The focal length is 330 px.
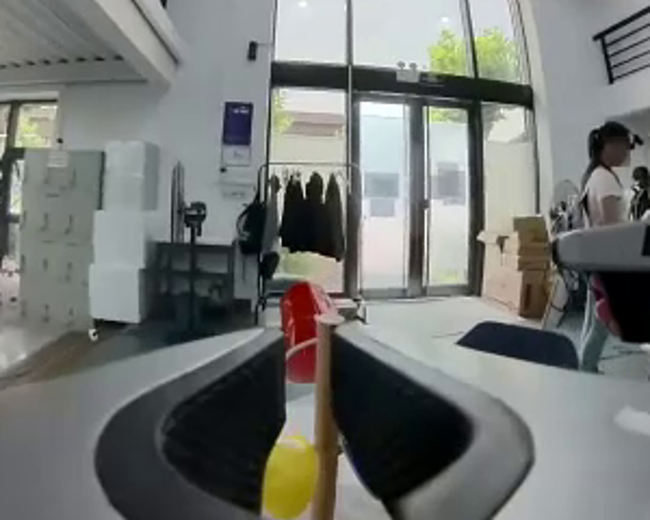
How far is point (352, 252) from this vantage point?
374.1cm

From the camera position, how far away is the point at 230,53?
2.900 metres

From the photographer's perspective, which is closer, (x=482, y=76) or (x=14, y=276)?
(x=14, y=276)

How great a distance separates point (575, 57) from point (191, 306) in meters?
5.678

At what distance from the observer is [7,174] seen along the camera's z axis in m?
2.966

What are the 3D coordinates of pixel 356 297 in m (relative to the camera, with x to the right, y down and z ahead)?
(0.353, 0.433, 3.789)

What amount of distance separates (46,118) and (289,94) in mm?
3009

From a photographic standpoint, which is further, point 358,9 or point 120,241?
point 358,9

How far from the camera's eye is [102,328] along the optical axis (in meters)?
2.724

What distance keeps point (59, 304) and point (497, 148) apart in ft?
17.183

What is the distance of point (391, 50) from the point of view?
3.407 meters

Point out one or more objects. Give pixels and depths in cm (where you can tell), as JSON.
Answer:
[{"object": "red cup", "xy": [302, 321], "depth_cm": 30.9}, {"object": "yellow cup", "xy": [289, 477]}]

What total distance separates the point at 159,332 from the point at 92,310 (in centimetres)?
71.2

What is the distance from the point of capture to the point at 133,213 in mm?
2601

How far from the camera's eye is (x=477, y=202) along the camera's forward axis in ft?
12.655

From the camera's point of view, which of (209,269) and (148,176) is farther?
(209,269)

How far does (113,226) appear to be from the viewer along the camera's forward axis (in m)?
2.586

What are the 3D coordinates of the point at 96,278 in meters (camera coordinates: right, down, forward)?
(-2.014, 0.260, 2.606)
